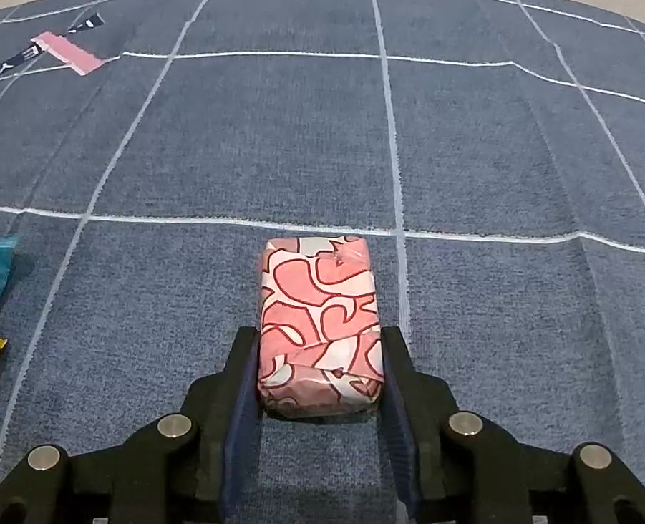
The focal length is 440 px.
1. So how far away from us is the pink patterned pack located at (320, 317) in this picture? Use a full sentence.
The distance from the camera to the pink patterned pack located at (320, 317) is 0.113 meters.
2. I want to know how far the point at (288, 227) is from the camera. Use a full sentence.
The point at (288, 227) sits 0.160 meters from the camera.
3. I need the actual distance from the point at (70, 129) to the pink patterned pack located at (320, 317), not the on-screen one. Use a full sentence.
The distance of the point at (70, 129) from the pink patterned pack located at (320, 317) is about 0.177 meters.
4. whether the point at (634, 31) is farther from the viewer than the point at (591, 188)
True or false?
true
